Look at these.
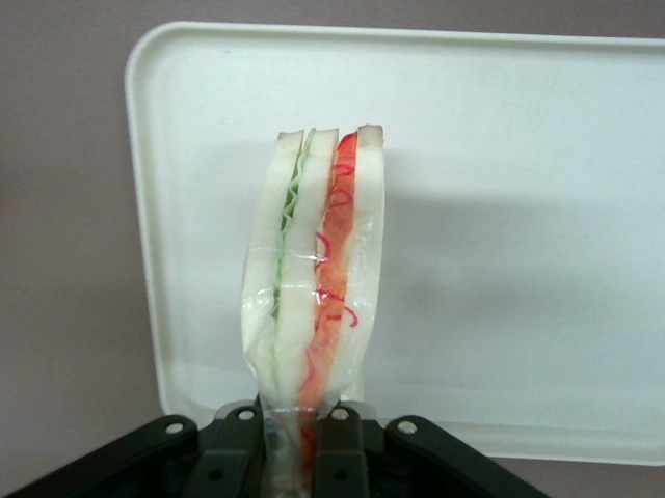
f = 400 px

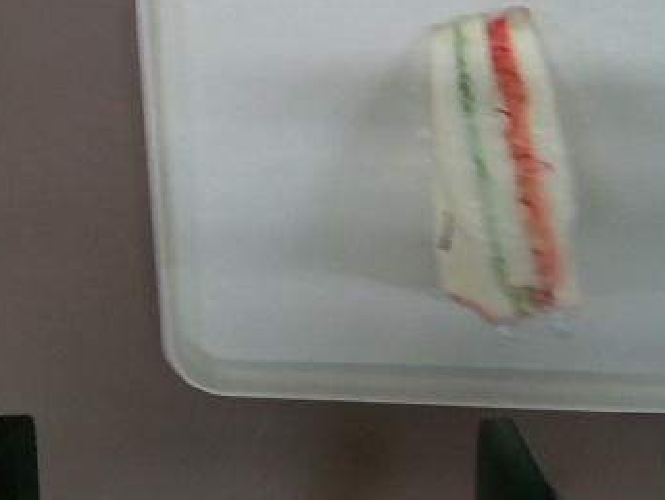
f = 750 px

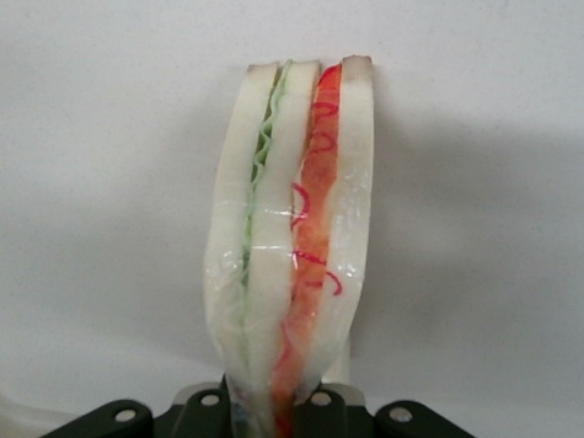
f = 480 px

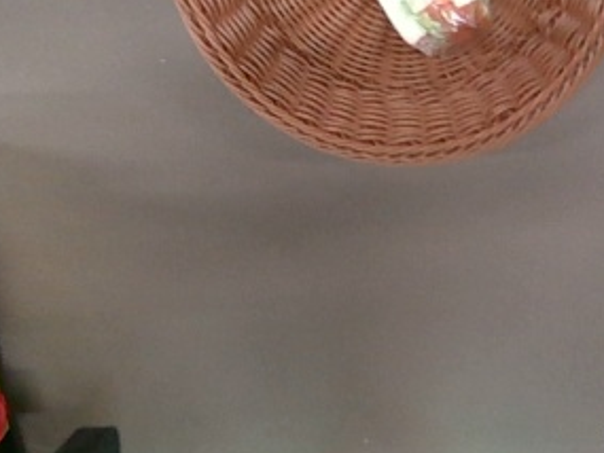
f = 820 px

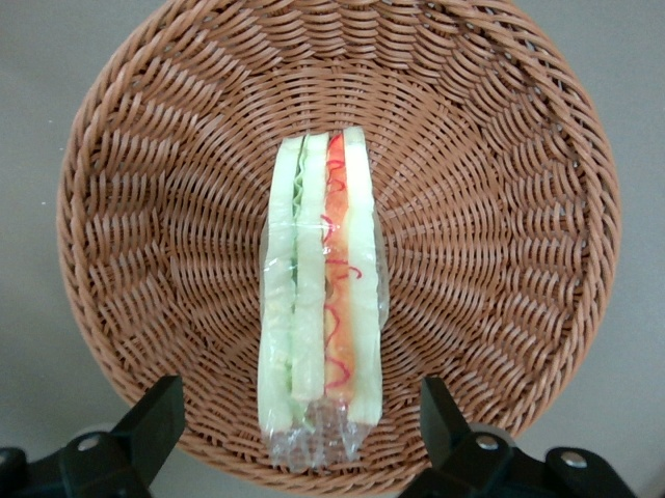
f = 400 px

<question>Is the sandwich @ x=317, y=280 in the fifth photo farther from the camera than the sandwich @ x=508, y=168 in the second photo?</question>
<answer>No</answer>
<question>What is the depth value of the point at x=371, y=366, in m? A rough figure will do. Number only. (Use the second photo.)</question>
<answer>0.43</answer>
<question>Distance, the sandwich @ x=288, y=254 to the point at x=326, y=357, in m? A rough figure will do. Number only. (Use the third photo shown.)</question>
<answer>0.03</answer>
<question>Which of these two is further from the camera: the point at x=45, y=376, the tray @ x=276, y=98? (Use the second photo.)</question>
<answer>point at x=45, y=376</answer>
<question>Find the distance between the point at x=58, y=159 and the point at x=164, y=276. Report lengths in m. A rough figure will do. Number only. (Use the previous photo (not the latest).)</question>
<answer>0.12</answer>
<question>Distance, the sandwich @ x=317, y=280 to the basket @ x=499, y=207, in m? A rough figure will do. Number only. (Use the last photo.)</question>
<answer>0.13</answer>
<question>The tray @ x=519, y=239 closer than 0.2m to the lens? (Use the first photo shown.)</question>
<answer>No</answer>
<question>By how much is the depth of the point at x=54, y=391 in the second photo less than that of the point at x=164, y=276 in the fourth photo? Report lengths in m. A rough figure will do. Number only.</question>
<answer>0.22</answer>
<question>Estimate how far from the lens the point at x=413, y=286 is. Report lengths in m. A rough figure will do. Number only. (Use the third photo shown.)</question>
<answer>0.21</answer>
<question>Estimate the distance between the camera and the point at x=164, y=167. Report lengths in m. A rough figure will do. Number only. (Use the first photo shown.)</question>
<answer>0.24</answer>
